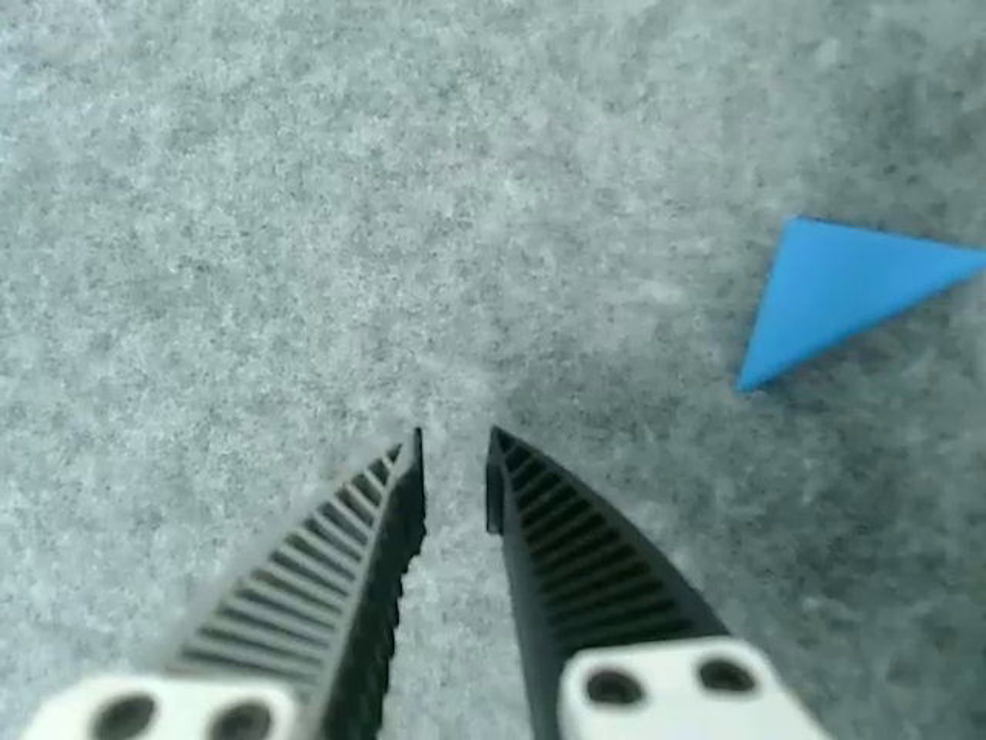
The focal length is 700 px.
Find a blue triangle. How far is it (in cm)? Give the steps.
Pixel: (848, 295)
Edges: (809, 219), (865, 327)
Size in pixels = √((865 − 809)² + (327 − 219)²) = 122 px
True size ≈ 2.1 cm
Distance = focal length × true size / size in pixels = 700 × 2.1 / 122 = 12.0 cm
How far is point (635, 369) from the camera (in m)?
0.132
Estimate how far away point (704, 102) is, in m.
0.133
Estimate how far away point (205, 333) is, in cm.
15.6
